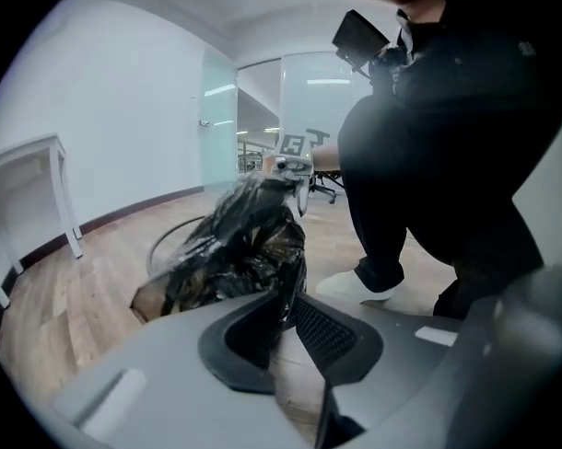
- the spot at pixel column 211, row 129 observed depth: 1.92 metres.
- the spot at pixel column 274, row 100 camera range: 3.47 metres.
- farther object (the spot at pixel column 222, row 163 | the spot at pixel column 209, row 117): The spot at pixel column 222, row 163.
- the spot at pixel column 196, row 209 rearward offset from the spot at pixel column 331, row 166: 0.86 metres.
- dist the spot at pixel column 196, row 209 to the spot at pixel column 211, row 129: 1.64 metres.
